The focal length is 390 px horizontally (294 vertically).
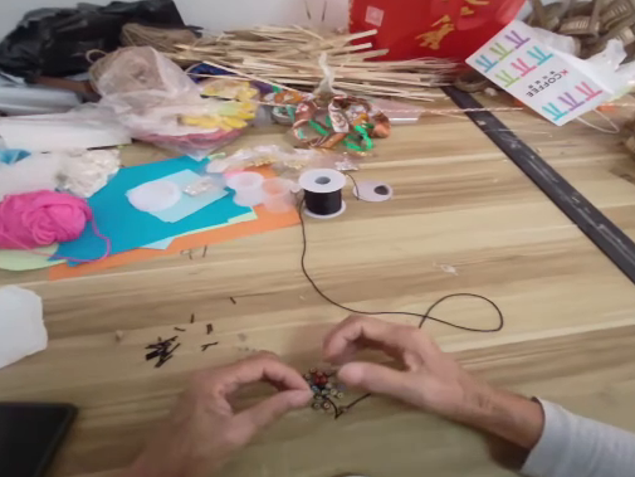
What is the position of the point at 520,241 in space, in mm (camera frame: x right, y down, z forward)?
(262, 4, 484)

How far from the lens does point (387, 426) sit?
34.9 centimetres

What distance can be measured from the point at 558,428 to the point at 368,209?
1.167ft

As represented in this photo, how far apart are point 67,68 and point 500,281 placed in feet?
2.772

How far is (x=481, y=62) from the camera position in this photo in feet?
2.397

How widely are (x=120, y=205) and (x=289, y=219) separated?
238mm

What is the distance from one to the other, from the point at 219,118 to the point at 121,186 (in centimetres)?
21.2

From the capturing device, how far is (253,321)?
16.79 inches

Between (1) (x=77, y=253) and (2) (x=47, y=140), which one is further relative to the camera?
(2) (x=47, y=140)

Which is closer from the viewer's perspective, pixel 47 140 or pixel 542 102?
pixel 47 140

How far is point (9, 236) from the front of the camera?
49.1cm

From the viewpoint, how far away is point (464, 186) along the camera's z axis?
0.563 m

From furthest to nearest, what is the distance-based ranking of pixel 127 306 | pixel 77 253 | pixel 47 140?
pixel 47 140
pixel 77 253
pixel 127 306

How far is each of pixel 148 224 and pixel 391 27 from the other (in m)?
0.648

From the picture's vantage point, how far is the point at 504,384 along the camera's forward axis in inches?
14.04

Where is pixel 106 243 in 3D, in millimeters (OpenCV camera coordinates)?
(-261, 4, 520)

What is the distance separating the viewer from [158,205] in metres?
0.559

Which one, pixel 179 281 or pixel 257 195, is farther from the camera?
pixel 257 195

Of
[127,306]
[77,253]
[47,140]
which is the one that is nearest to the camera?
[127,306]

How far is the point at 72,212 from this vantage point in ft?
1.666

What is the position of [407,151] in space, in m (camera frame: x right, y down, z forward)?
(0.151, -0.195, 0.628)

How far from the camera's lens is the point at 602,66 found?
69.7cm

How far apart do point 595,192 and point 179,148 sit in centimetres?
64.2
